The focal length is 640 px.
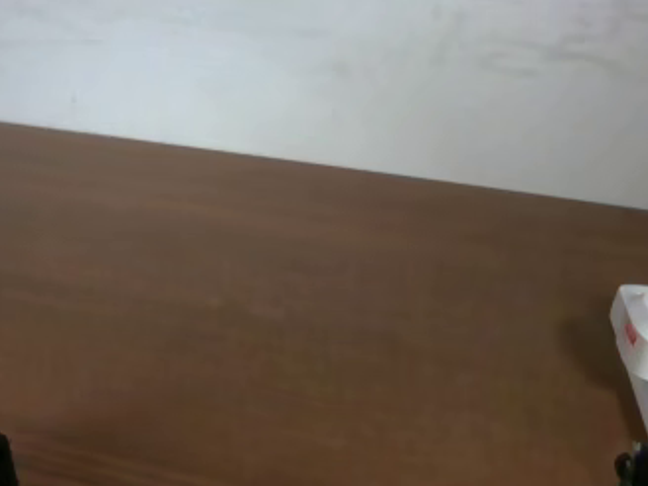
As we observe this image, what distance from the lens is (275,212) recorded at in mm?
539

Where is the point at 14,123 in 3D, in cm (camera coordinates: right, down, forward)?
(-32.5, -12.6, 67.2)

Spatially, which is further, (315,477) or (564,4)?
(564,4)

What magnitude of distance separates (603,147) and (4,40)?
585 mm

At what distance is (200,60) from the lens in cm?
60.7

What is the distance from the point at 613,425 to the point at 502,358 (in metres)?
0.07

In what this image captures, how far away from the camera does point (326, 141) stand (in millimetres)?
626

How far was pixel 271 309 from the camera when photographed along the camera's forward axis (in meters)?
0.42

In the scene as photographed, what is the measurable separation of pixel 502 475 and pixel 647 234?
33.4 cm

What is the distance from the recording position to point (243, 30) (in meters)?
0.59

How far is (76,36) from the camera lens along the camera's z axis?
0.62 meters

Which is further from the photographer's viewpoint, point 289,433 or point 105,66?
point 105,66

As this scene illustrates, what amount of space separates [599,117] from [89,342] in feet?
1.52

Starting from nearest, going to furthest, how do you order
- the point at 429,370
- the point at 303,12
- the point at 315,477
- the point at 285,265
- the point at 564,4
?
the point at 315,477
the point at 429,370
the point at 285,265
the point at 564,4
the point at 303,12

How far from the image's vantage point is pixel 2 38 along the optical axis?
0.63 meters

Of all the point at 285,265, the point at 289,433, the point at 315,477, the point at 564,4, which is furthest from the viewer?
the point at 564,4

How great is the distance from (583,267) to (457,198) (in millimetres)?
136

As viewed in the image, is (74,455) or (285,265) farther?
(285,265)

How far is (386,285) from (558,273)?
13.8 centimetres

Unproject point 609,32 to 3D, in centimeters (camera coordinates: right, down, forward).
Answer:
(24.1, -17.8, 53.5)

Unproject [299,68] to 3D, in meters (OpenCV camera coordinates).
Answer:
(-0.023, -0.163, 0.596)

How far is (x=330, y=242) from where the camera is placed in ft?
1.65

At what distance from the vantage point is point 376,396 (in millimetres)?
356
